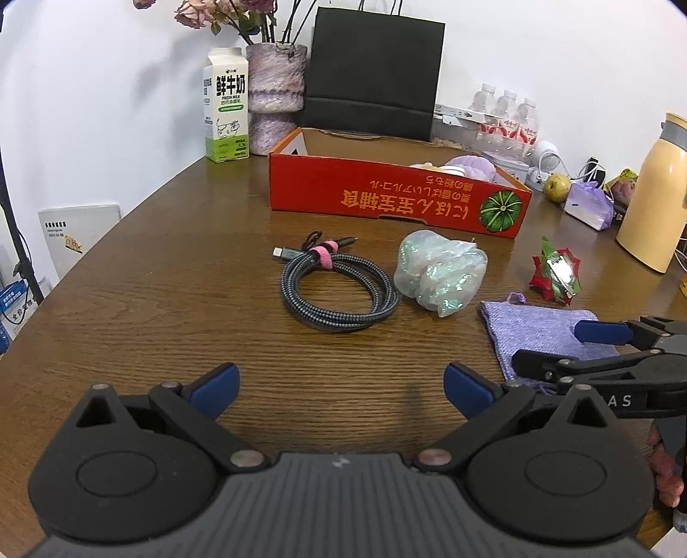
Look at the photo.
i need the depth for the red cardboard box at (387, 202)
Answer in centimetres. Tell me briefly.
Depth: 36.5 centimetres.
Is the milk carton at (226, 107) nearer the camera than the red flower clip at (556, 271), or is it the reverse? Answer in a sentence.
It looks like the red flower clip is nearer.
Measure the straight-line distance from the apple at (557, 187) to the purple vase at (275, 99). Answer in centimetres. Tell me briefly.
About 62.6 centimetres apart.
